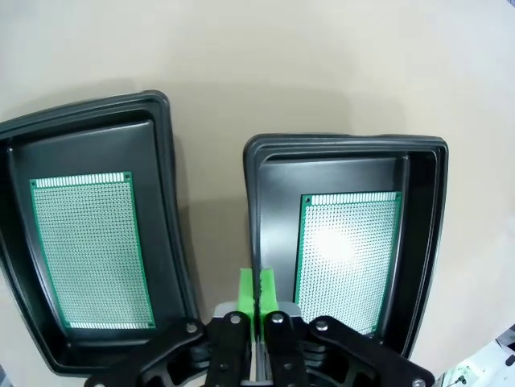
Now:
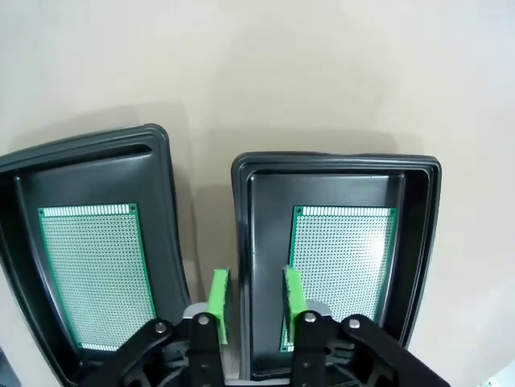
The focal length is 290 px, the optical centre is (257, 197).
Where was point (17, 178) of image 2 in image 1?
[10, 149]
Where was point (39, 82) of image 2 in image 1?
[36, 54]
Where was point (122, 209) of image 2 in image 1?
[117, 177]
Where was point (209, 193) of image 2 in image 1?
[203, 162]
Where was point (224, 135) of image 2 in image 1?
[220, 105]
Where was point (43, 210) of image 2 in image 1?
[36, 181]
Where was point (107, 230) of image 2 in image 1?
[100, 200]
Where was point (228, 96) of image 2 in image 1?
[224, 69]
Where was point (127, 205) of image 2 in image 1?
[122, 174]
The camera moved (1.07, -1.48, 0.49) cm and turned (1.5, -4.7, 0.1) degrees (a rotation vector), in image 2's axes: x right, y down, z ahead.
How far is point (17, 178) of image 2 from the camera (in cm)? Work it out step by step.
Match in image 1: (10, 149)
Lens distortion: too large to triangulate
Depth ≈ 15.2 cm
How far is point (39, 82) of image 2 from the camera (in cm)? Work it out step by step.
Match in image 1: (36, 54)
Lens distortion: too large to triangulate
Depth ≈ 14.7 cm
